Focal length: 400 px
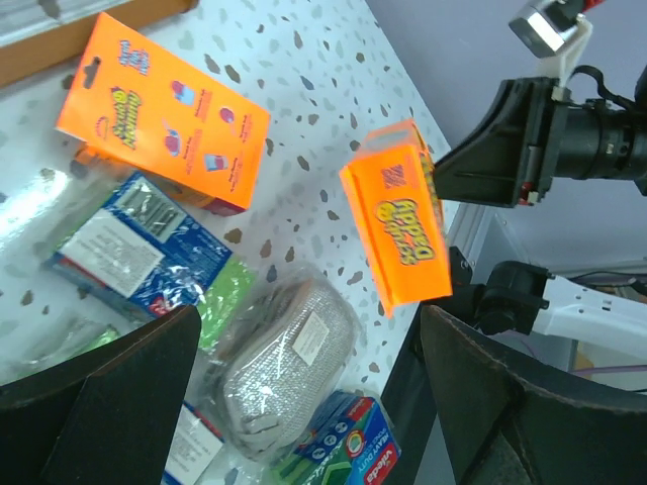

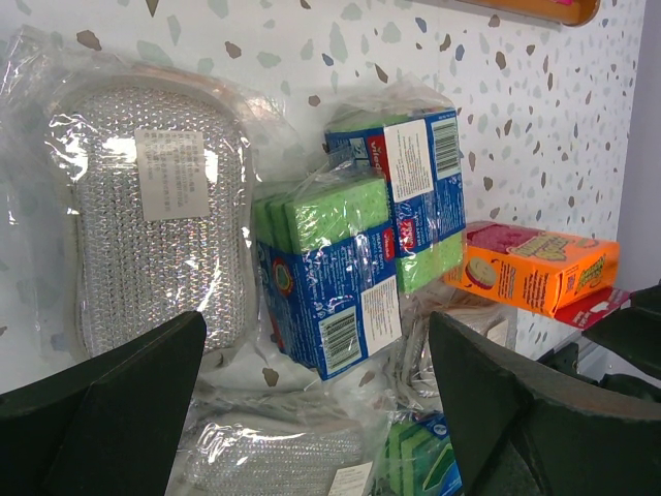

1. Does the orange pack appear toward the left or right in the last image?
right
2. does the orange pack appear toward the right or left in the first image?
left
